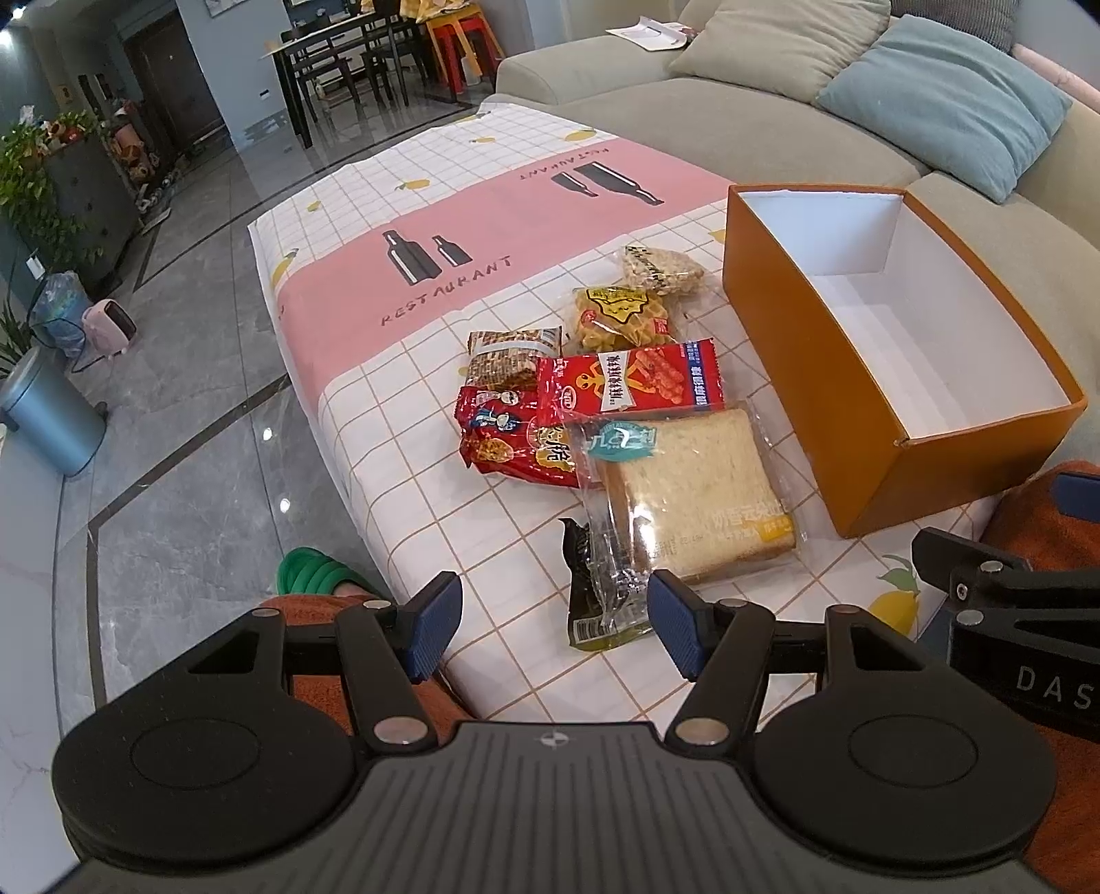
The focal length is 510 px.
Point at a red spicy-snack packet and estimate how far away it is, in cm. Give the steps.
Position in the image: (666, 377)
Edges: (537, 391), (719, 373)
Apparent size = √((719 − 537)² + (391 − 373)²) = 183 px
Actual size ≈ 13.7 cm
Depth = focal length × actual size ÷ apparent size = 510 × 13.7 ÷ 183 = 38.2 cm
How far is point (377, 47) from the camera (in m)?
2.514
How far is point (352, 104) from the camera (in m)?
3.106
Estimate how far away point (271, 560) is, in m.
0.844
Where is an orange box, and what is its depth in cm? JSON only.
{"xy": [922, 393], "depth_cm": 37.1}
